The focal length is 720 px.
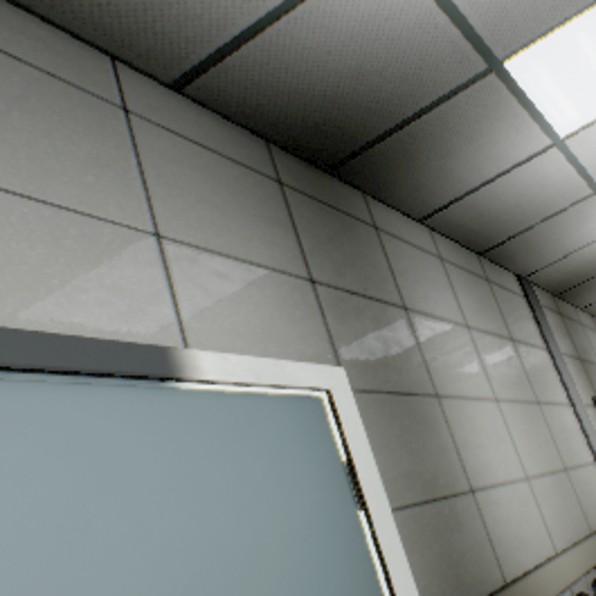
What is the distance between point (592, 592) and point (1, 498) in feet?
11.6

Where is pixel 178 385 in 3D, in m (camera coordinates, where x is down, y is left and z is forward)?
(0.25, 0.31, 2.16)

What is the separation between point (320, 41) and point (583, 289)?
5017mm

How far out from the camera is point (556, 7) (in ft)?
9.46

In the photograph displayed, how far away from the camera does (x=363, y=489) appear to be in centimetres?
258

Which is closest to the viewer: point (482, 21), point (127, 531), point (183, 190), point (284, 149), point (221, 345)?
point (127, 531)

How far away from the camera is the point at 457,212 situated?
4.46 m

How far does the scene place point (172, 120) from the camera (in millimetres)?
2788

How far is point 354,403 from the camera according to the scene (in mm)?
2800

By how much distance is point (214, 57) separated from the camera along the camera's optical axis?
109 inches

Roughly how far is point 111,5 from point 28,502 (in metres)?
1.56

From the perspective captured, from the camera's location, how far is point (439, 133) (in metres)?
3.57

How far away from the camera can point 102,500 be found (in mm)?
1776

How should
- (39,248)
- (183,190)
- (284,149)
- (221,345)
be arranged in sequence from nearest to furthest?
(39,248) < (221,345) < (183,190) < (284,149)

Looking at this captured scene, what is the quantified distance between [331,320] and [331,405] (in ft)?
1.45

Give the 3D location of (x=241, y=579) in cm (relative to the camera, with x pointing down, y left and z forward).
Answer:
(74, 13, 197)

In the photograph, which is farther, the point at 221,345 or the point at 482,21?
the point at 482,21

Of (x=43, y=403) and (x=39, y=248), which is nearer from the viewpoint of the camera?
(x=43, y=403)

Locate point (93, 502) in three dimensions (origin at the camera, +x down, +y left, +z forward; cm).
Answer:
(46, 43, 176)

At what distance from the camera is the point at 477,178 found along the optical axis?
4111 millimetres

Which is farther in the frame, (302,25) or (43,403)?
(302,25)

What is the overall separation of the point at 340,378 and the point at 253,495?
2.50ft

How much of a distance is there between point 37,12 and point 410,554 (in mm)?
2187
